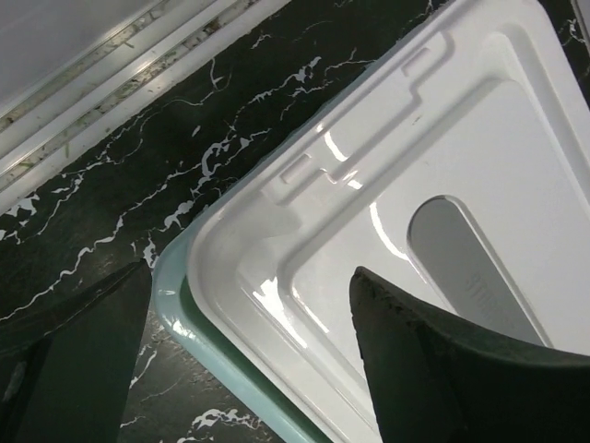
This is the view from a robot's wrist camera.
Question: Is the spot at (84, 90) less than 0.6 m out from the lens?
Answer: yes

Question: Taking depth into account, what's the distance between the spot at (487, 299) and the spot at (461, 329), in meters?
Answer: 0.146 m

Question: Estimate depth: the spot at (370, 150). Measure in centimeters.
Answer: 18.4 cm

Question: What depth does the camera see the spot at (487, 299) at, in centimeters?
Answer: 22.0 cm

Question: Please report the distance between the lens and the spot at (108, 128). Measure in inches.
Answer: 11.3 in

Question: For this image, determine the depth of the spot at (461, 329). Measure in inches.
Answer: 3.6 in

